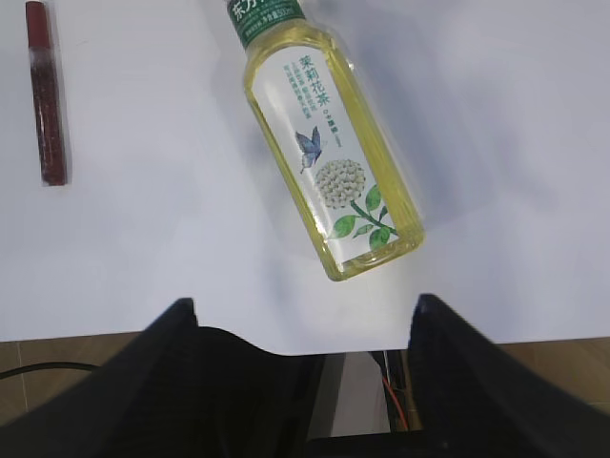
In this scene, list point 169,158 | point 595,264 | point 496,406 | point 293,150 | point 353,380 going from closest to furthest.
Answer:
point 496,406 → point 293,150 → point 595,264 → point 169,158 → point 353,380

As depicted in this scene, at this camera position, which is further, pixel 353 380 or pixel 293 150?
pixel 353 380

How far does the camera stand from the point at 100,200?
337mm

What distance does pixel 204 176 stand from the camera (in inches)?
12.71

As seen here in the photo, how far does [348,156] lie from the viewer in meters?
0.243

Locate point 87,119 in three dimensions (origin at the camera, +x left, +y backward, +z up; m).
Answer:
(0.157, -0.336, 0.065)

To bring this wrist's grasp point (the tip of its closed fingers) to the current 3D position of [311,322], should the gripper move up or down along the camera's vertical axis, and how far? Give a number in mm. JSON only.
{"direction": "down", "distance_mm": 50}

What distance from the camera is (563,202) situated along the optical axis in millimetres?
284

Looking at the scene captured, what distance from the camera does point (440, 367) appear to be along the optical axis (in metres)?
0.097

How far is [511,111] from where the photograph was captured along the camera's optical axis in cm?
28.7

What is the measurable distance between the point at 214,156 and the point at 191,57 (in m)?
0.068

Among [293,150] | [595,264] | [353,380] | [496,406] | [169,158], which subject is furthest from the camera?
[353,380]

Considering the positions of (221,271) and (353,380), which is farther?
(353,380)

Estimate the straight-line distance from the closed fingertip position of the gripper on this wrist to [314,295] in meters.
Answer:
0.195

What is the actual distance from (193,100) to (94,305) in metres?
0.164

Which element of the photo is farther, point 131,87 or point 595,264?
point 131,87

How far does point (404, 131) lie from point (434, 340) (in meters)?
0.216

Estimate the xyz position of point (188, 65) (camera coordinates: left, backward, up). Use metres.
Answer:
(0.081, -0.321, 0.099)

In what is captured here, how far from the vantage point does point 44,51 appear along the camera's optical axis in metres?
0.331

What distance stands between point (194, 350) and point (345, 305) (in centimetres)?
20.8

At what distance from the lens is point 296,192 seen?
0.834 ft

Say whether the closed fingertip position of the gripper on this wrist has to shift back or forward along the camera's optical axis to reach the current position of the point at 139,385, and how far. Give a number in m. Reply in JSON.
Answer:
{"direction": "back", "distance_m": 0.042}

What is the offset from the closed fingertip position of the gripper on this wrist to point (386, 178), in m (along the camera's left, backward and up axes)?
(-0.043, -0.125, 0.042)

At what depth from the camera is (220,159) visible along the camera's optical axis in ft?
1.051

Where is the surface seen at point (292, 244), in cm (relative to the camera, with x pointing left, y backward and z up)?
(1.0, -31.5, -2.3)

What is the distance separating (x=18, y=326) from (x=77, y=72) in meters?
0.194

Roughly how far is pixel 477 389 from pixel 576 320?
0.249 metres
